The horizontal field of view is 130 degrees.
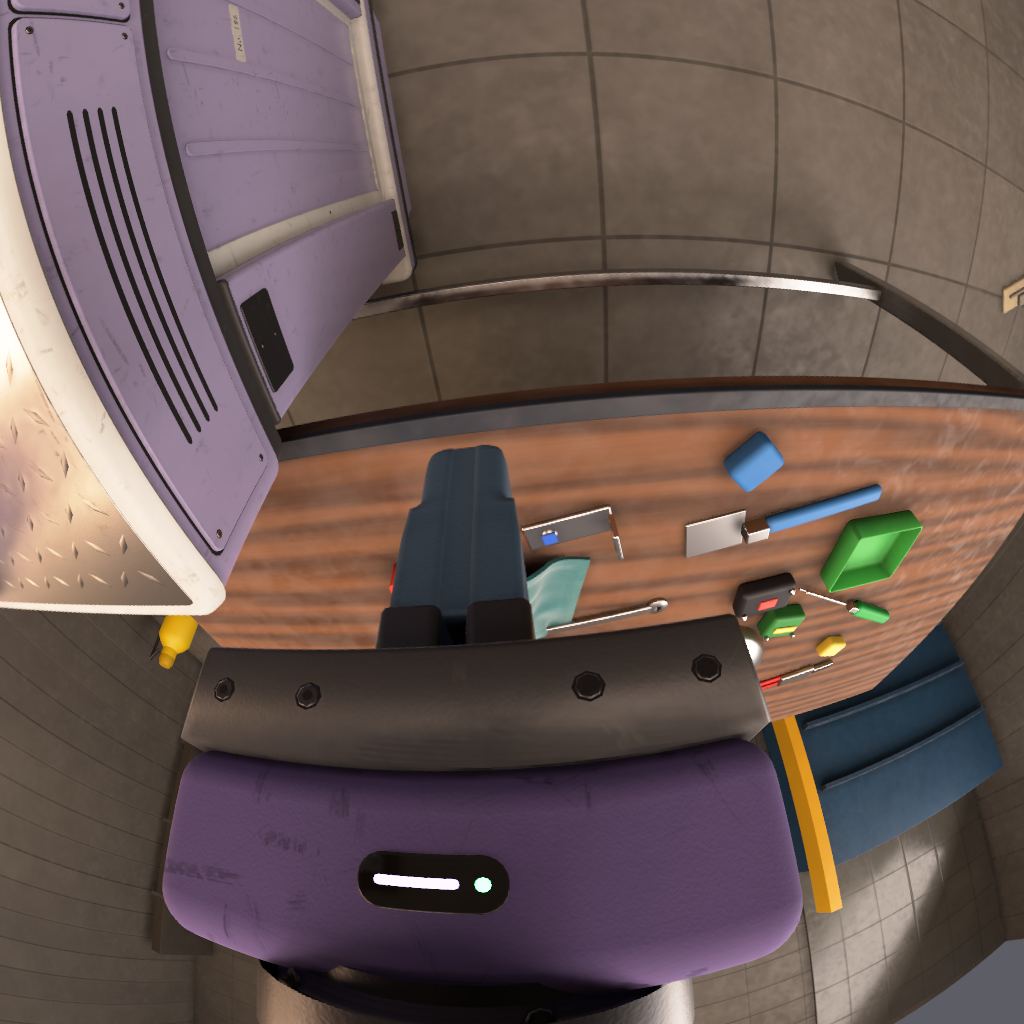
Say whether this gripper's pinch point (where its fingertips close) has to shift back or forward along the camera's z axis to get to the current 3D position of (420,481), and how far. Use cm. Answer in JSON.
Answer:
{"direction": "forward", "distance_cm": 26.0}

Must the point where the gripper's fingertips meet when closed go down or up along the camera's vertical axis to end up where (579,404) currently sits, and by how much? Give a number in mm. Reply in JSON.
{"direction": "up", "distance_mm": 79}

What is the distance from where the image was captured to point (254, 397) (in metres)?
0.276

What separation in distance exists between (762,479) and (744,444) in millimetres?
37

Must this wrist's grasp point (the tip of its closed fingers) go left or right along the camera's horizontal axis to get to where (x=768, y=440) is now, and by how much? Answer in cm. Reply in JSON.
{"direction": "right", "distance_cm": 23.3}

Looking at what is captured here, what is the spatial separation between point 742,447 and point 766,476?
0.118ft

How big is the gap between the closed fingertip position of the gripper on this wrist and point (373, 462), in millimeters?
268

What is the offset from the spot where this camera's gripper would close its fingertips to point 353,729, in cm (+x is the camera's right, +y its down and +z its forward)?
(-1.3, 3.6, -7.3)

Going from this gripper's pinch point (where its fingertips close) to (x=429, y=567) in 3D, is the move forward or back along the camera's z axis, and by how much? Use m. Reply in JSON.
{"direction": "back", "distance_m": 0.043}

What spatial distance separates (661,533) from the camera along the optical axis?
449mm

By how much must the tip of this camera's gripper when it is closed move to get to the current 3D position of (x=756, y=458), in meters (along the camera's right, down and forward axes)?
(0.223, -0.043, 0.221)

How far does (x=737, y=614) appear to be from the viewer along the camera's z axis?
53.3 centimetres

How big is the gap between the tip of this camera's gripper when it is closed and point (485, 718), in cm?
8.0

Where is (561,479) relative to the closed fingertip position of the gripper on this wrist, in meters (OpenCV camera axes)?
(0.054, -0.025, 0.264)

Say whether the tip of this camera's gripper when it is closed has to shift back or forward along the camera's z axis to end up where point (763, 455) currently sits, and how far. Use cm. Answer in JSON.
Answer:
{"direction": "forward", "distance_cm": 21.8}

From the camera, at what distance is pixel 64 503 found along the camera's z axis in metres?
0.154

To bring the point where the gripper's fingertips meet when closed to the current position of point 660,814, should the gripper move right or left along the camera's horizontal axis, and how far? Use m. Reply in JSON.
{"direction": "right", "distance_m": 0.029}

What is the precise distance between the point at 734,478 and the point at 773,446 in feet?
0.152

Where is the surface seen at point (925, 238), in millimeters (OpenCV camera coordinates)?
(1245, -823, 766)

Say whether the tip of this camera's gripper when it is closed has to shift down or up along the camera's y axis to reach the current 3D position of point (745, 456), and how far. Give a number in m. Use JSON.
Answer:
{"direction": "up", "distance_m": 0.045}
